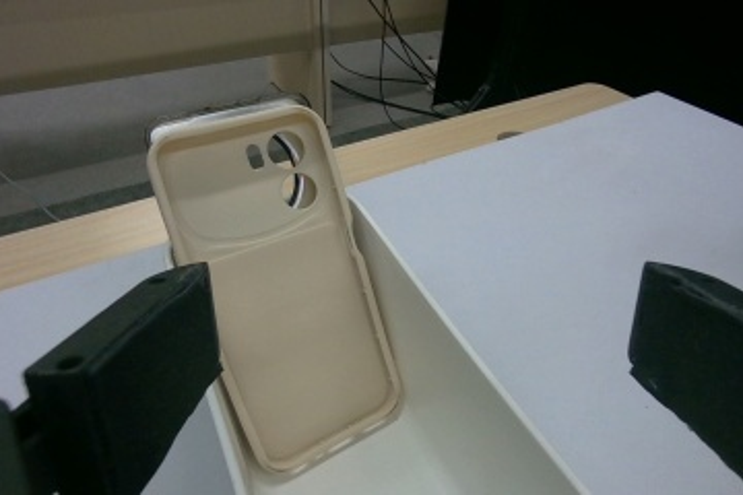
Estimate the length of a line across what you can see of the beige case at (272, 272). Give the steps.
Real size ≈ 17.5 cm
Edges: (226, 114), (326, 454)
Apparent size = √((326 - 226)² + (454 - 114)²) = 354 px
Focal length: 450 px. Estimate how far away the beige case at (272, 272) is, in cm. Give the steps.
Distance from the camera = focal length × real size / apparent size = 450 × 17.5 / 354 = 22.2 cm
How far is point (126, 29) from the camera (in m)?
1.318
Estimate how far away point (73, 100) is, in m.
1.967
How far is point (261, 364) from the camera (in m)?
0.219
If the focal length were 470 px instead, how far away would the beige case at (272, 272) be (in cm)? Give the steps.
Distance from the camera = focal length × real size / apparent size = 470 × 17.5 / 354 = 23.2 cm
